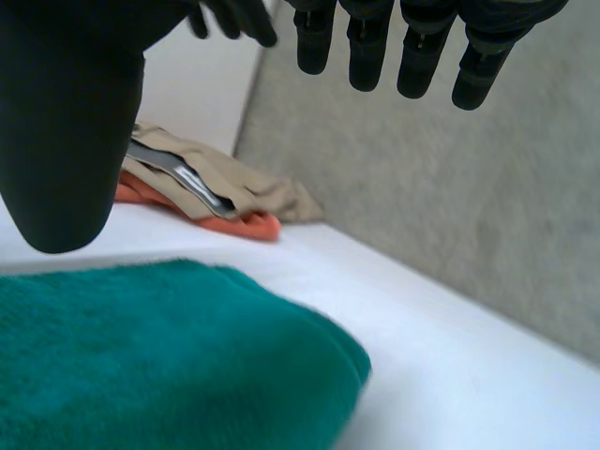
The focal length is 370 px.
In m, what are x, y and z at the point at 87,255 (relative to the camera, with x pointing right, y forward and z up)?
(-0.198, 0.348, -0.032)

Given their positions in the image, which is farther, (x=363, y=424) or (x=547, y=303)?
(x=547, y=303)

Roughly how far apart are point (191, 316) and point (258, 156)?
0.683 meters

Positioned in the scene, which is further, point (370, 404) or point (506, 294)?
point (506, 294)

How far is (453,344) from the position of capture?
409 mm

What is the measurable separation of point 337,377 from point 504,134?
0.499 meters

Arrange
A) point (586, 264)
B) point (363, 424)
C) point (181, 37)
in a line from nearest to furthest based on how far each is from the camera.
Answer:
point (363, 424) < point (586, 264) < point (181, 37)

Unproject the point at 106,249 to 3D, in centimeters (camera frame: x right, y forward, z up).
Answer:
(-19.1, 36.8, -2.8)

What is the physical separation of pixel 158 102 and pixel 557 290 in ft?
2.590

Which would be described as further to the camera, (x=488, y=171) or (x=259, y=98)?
(x=259, y=98)

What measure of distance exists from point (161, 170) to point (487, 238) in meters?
0.493

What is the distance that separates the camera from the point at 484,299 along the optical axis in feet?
1.892

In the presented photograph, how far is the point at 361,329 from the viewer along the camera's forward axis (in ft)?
1.222

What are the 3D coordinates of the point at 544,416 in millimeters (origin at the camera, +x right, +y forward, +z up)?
(221, 326, -174)

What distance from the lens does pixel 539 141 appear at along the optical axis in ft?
1.730

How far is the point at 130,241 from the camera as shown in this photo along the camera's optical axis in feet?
1.319

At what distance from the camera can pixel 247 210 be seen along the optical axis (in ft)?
1.654

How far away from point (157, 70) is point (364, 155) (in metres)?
0.454

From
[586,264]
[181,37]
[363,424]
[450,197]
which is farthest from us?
[181,37]

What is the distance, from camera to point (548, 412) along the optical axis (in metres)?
0.336

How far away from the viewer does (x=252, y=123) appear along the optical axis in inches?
35.04

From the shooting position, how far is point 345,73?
2.383 feet

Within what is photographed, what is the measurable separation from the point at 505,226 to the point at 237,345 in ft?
1.624
